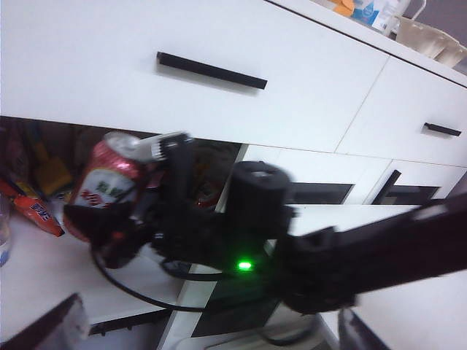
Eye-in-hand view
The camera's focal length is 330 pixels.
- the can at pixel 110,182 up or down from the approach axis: Down
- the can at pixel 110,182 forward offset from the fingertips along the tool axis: 213 mm
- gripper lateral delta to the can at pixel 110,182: Left 118 mm
